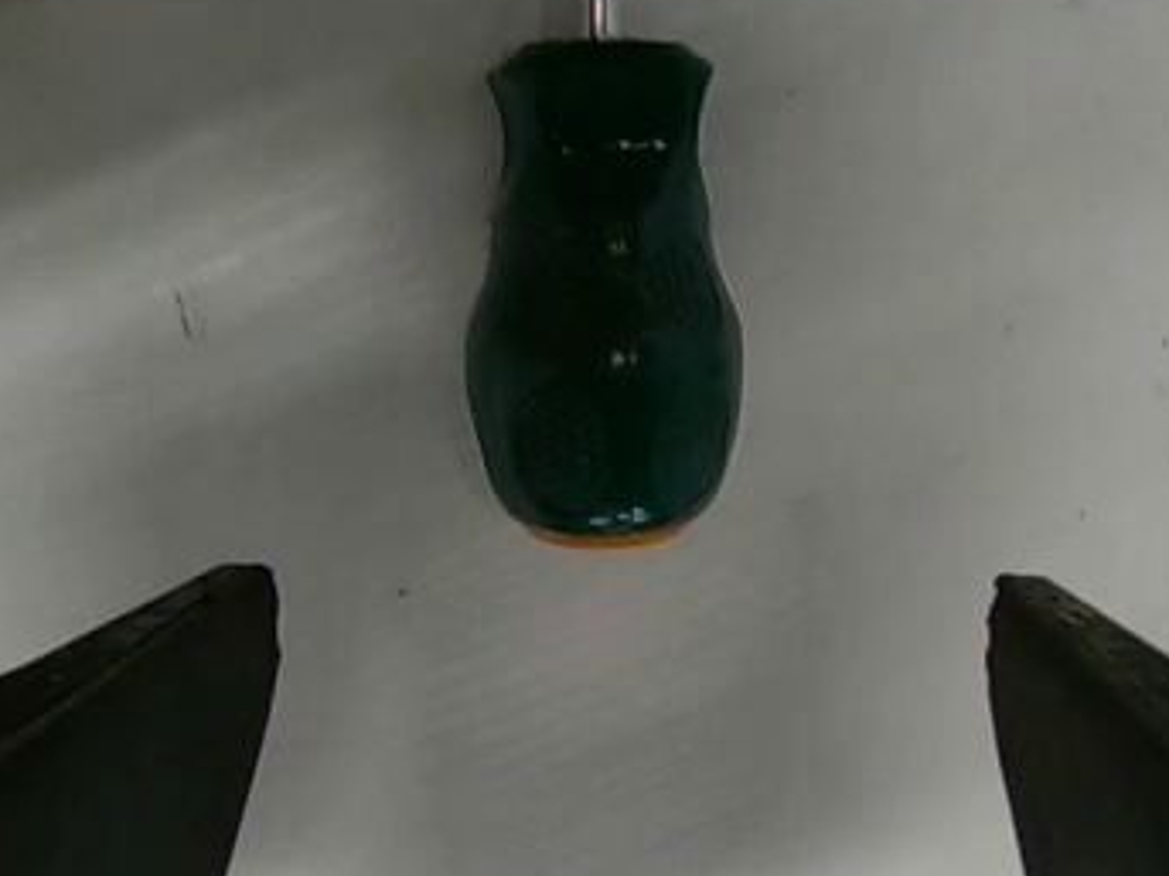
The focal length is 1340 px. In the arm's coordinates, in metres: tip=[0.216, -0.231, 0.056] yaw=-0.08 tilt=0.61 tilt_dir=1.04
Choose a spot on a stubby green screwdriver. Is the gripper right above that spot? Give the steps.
Stubby green screwdriver: pixel (604, 356)
Spot straight below the gripper: (594, 551)
Gap right in the picture ≈ 0.001 m
Gap up in the picture ≈ 0.024 m
Picture right, in the arm's axes = (cos(yaw), sin(yaw)) = (cos(-0.08), sin(-0.08)) = (0.997, -0.080)
Picture up, in the arm's axes = (-sin(yaw), cos(yaw)) = (0.080, 0.997)
Move = gap right · picture right + gap up · picture up = 0.001 · (0.997, -0.080) + 0.024 · (0.080, 0.997) = (0.003, 0.024) m
Target = tip + move = (0.216, -0.231) + (0.003, 0.024) = (0.219, -0.207) m
Length of the move = √(0.003² + 0.024²) = 0.024 m
Lined up (within 0.02 m)? 0.024 ≥ 0.02, so no
